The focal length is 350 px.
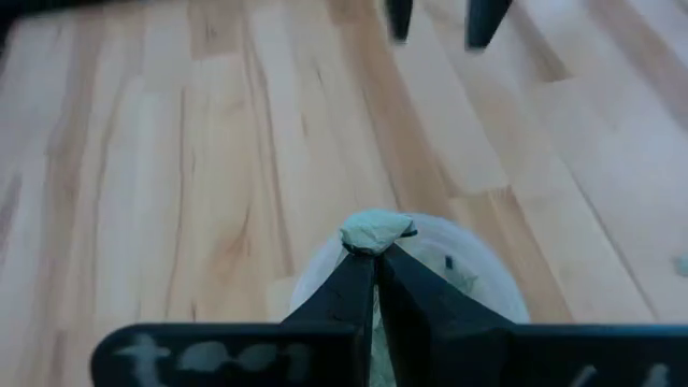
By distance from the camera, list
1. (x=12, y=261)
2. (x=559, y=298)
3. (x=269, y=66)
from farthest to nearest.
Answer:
1. (x=269, y=66)
2. (x=12, y=261)
3. (x=559, y=298)

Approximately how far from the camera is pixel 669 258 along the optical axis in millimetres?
210

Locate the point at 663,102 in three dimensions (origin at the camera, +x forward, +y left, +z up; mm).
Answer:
(262, -241, 72)

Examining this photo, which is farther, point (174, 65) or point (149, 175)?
point (174, 65)

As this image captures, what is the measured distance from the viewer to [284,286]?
218mm

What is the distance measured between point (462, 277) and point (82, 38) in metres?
0.409

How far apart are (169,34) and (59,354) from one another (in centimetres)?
28.0

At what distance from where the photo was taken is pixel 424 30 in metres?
0.313

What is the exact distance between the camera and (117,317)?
0.705 feet

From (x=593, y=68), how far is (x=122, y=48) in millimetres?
420

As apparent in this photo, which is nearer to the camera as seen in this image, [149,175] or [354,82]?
[149,175]

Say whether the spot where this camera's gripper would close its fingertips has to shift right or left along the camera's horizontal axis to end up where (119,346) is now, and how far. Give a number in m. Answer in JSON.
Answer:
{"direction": "left", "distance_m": 0.033}

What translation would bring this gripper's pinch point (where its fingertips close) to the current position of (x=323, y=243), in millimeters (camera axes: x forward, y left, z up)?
(119, 26, -11)

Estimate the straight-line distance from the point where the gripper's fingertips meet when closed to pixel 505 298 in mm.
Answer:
83

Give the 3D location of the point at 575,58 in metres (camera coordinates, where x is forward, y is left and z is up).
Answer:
(0.287, -0.191, 0.116)

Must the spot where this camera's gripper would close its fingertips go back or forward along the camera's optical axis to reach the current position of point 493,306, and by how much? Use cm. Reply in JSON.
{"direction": "forward", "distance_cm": 5.0}

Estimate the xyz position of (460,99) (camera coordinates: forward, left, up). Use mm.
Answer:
(275, -90, 78)

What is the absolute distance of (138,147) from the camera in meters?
0.274

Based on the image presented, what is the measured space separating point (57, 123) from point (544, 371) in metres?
0.376

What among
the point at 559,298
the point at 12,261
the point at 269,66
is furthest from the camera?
the point at 269,66

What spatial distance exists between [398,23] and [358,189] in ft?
0.477

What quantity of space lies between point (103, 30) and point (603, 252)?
466 mm

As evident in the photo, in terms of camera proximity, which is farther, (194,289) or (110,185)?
(110,185)

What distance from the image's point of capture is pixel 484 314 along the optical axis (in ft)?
0.204

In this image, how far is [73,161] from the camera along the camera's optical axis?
0.889 ft

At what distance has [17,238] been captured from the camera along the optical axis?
24.4cm

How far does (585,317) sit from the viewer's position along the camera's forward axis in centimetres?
19.9
